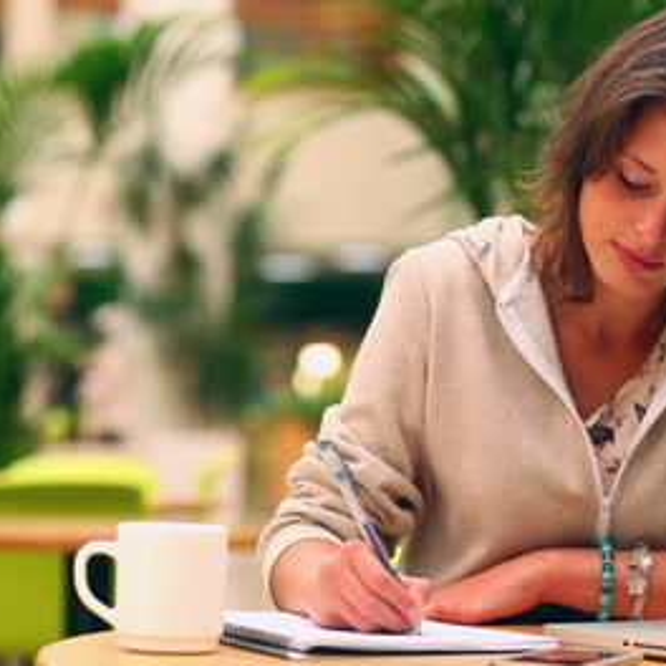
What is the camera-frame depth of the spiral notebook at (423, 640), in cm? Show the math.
Edge pixels: (223, 625), (557, 647)
Real size across the line of sight ≈ 29.2 cm
Apparent size = √((557 - 223)² + (647 - 625)²) = 335 px
Focal length ≈ 1790 px
Depth = focal length · real size / apparent size = 1790 · 29.2 / 335 = 156.0 cm
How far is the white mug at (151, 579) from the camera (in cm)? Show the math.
Edge pixels: (73, 587), (227, 587)
Real size across the line of sight ≈ 12.7 cm
Apparent size = 227 - 73 = 154 px
Depth = focal length · real size / apparent size = 1790 · 12.7 / 154 = 147.6 cm
